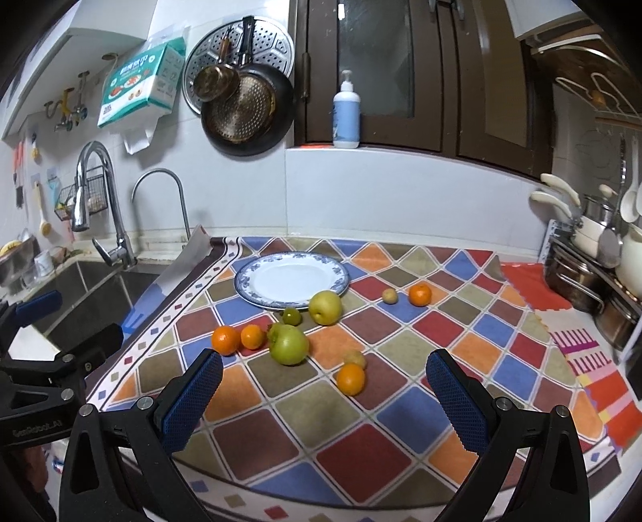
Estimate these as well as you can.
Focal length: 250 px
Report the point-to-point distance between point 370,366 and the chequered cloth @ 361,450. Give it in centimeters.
roughly 11.6 centimetres
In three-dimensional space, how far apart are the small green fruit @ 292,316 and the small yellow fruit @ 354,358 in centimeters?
roughly 11.7 centimetres
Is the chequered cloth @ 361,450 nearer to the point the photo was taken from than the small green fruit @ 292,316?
yes
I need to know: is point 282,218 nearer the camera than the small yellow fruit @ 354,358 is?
no
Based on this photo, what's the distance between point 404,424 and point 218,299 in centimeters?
roughly 35.9 centimetres
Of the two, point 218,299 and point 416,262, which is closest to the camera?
point 218,299
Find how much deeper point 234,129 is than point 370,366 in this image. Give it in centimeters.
roughly 13.9 centimetres
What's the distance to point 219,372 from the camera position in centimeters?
roughly 10.2 centimetres
